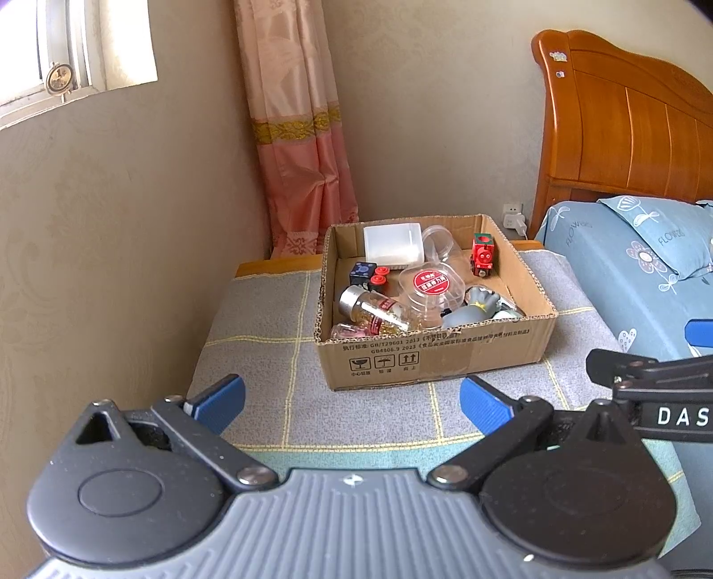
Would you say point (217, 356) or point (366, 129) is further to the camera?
point (366, 129)

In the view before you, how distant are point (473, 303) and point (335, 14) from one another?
1018 millimetres

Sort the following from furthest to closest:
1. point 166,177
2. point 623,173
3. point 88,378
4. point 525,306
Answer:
point 623,173 → point 166,177 → point 525,306 → point 88,378

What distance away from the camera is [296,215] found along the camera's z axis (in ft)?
2.885

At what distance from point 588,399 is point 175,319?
56.6 centimetres

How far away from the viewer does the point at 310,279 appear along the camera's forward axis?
1.683ft

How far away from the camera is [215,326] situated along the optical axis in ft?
1.465

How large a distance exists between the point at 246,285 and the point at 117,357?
245 mm

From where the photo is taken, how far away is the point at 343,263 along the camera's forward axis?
0.518m

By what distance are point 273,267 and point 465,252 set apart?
321mm

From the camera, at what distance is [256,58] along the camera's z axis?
592 millimetres

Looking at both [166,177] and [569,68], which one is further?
[569,68]

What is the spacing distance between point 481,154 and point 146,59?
1.071 metres

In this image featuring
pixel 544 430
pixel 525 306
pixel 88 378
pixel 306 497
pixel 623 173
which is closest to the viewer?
pixel 306 497

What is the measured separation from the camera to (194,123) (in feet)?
1.623

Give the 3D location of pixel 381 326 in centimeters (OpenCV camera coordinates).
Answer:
(3.1, 3.0, 36.2)

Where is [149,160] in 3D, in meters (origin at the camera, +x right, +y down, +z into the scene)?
(-0.289, -0.198, 0.378)

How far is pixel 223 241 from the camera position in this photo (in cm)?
63.8

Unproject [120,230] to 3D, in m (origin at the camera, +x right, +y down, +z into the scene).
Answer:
(-0.288, -0.085, 0.331)

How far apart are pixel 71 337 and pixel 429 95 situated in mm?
1133

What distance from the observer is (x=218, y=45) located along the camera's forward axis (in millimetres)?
524

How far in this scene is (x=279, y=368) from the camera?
382 millimetres

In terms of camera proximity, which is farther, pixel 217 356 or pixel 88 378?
pixel 217 356
